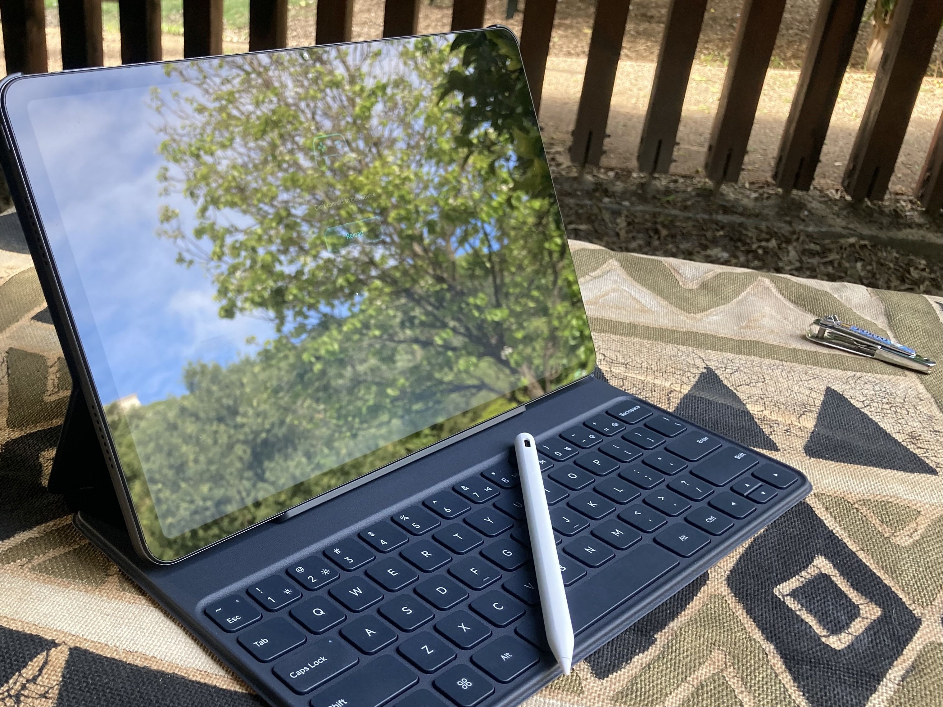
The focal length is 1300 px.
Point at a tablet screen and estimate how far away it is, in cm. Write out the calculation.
Position in the image: (298, 265)
Endpoints: (67, 296), (559, 229)
Apparent size = sqrt((559 - 67)**2 + (296 - 229)**2) = 497 px
Real size ~ 21.7 cm
Distance from the camera = focal length * real size / apparent size = 1300 * 21.7 / 497 = 56.8 cm
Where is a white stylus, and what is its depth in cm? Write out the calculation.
Position in the image: (545, 554)
Endpoints: (523, 434), (567, 673)
Apparent size = sqrt((567 - 523)**2 + (673 - 434)**2) = 243 px
Real size ~ 9.7 cm
Distance from the camera = focal length * real size / apparent size = 1300 * 9.7 / 243 = 51.9 cm
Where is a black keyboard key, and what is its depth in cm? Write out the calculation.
Position in the image: (617, 583)
Endpoints: (571, 614), (667, 553)
Apparent size = sqrt((667 - 571)**2 + (614 - 553)**2) = 114 px
Real size ~ 4.6 cm
Distance from the camera = focal length * real size / apparent size = 1300 * 4.6 / 114 = 52.5 cm
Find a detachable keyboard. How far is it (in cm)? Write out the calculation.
Position in the image: (468, 581)
Endpoints: (258, 686), (784, 465)
Apparent size = sqrt((784 - 258)**2 + (686 - 465)**2) = 571 px
Real size ~ 22.7 cm
Distance from the camera = focal length * real size / apparent size = 1300 * 22.7 / 571 = 51.7 cm
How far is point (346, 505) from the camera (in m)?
0.562
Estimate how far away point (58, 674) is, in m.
0.483
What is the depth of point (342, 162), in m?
0.598
